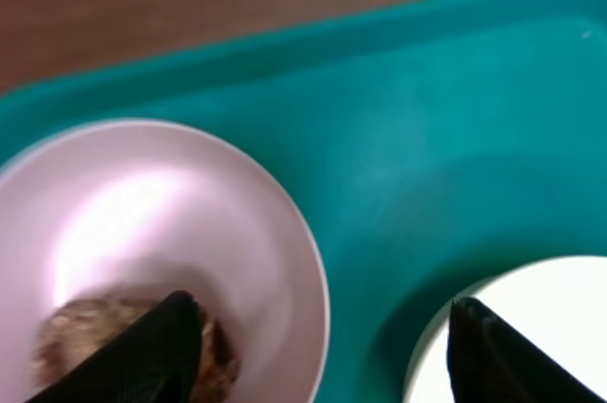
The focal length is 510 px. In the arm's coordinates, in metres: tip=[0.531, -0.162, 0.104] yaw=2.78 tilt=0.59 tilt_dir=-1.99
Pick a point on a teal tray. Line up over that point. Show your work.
Teal tray: pixel (479, 128)
Spot straight below the gripper: (314, 275)
Gap right in the image ≈ 0.067 m
Gap up in the image ≈ 0.054 m
Image right, in the arm's axes = (cos(yaw), sin(yaw)) = (cos(2.78), sin(2.78)) = (-0.935, 0.354)
Image up, in the arm's axes = (-sin(yaw), cos(yaw)) = (-0.354, -0.935)
Move = gap right × image right + gap up × image up = 0.067 × (-0.935, 0.354) + 0.054 × (-0.354, -0.935) = (-0.082, -0.027) m
Goal = tip + move = (0.531, -0.162) + (-0.082, -0.027) = (0.449, -0.189) m
Distance to move = √((-0.082)² + (-0.027)²) = 0.086 m
Lined up before moving (within 0.02 m)? 0.086 ≥ 0.02, so no
